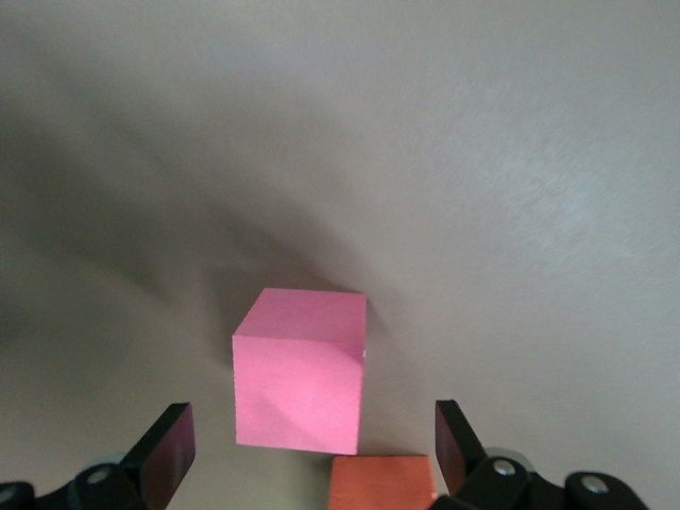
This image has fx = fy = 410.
**what sideways move puts the gripper in line with the pink block, in mm? A rough figure will do.**
left by 7 mm

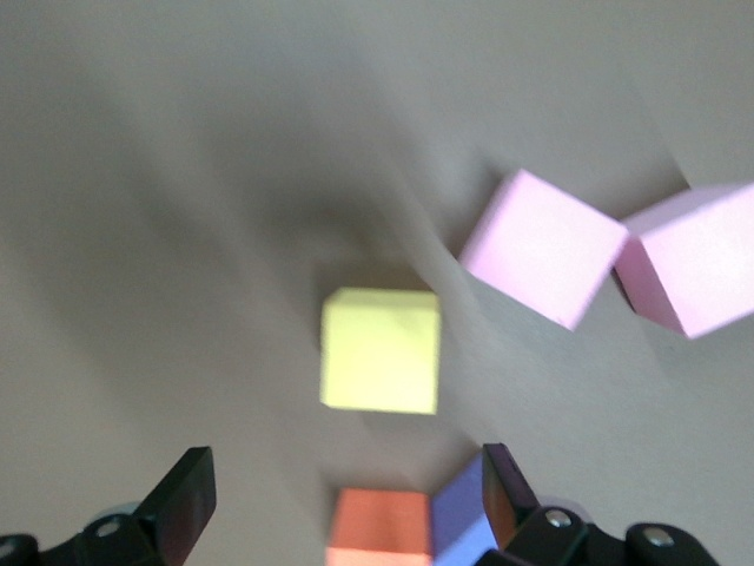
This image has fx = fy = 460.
**what sideways move puts the gripper in line with the orange block, in mm? A rough figure will do.**
right by 13 mm

